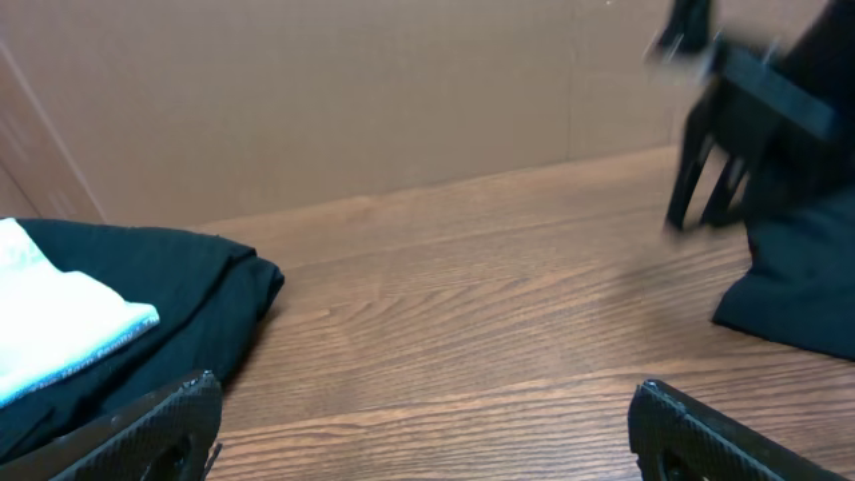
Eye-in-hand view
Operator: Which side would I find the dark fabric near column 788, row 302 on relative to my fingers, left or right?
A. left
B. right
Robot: B
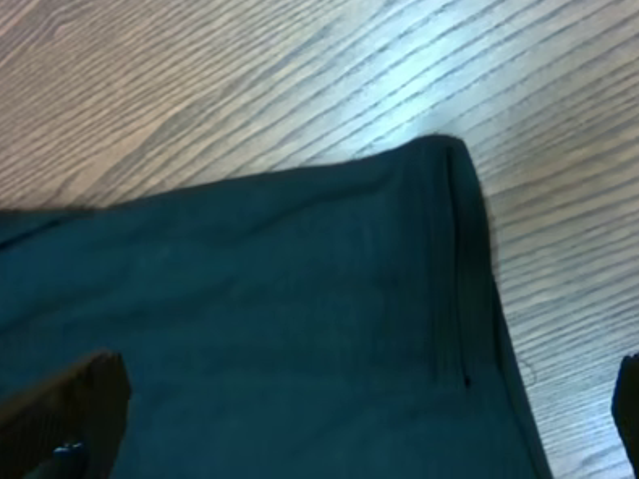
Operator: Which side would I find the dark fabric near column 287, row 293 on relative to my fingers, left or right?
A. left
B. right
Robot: A
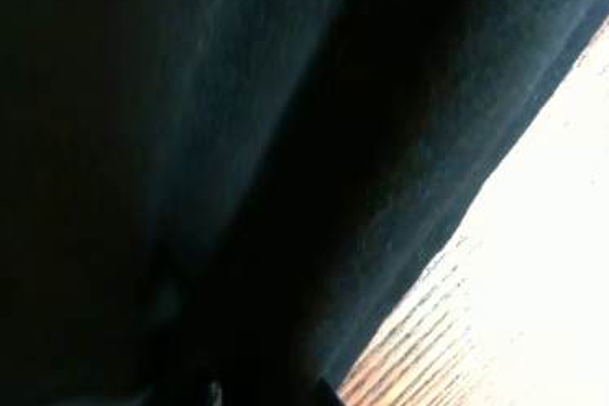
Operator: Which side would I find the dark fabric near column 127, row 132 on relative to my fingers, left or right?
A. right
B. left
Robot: B
